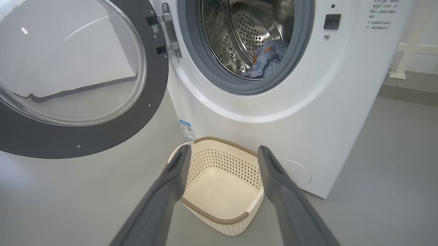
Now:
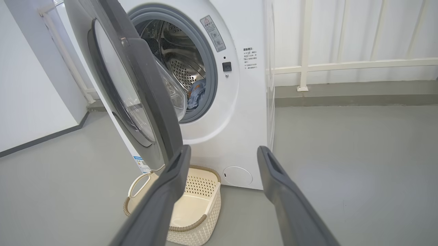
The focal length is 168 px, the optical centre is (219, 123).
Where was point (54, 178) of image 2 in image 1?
hidden
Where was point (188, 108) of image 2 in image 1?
[249, 76]
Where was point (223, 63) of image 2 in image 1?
[328, 16]
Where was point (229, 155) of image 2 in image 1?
[291, 146]
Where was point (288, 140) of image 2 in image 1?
[364, 139]
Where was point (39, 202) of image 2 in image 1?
hidden
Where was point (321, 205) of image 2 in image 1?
[397, 237]
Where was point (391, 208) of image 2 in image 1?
out of view
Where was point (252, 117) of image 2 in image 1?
[347, 104]
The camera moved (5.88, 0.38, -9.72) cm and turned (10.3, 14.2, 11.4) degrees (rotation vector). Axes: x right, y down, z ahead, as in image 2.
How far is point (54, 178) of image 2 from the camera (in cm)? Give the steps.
In image 1: hidden, so can't triangulate
Depth ≈ 91.3 cm
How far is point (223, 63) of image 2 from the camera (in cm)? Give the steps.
In image 1: (328, 16)
Lens distortion: too large to triangulate
Depth ≈ 41.5 cm
